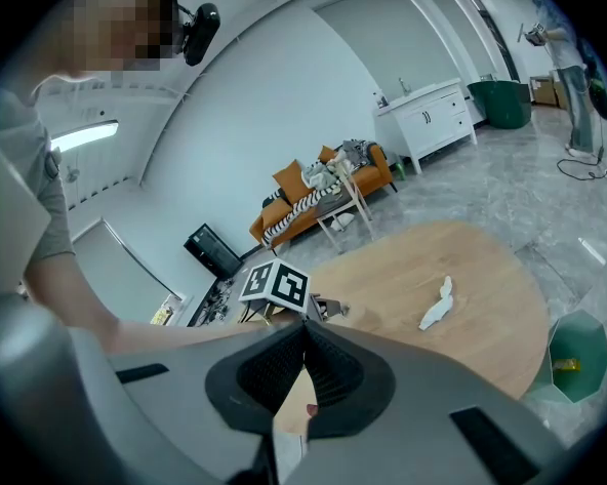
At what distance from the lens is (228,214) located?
96.37 inches

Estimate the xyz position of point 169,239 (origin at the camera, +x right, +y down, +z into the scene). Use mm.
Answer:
(-2596, -71, 2453)

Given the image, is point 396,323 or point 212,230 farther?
point 212,230

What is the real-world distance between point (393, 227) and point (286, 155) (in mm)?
1601

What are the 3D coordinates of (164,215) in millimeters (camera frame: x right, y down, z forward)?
(-2852, -560, 2529)

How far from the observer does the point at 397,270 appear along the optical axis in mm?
361

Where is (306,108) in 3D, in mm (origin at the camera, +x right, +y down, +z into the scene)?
(27, -1653, 1553)

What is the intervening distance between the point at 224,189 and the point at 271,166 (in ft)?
2.814

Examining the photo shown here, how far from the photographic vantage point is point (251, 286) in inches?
8.39

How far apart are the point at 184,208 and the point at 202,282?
4.763 ft

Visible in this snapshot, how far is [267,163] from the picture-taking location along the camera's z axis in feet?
6.484

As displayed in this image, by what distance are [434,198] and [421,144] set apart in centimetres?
73.5

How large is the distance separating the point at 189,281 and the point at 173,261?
1.544ft

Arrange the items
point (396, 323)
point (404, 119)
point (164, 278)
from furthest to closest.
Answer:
1. point (164, 278)
2. point (404, 119)
3. point (396, 323)

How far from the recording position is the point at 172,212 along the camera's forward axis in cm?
249.9

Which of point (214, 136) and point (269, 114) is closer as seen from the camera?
point (269, 114)

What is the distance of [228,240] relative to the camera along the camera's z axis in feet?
8.959

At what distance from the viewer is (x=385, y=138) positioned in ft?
5.349

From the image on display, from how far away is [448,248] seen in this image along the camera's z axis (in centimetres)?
29.7

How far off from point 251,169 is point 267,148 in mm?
377

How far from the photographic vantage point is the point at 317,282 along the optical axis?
20.67 inches

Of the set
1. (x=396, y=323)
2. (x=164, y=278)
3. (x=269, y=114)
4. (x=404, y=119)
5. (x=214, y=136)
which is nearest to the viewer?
(x=396, y=323)

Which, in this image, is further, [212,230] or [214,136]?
[212,230]
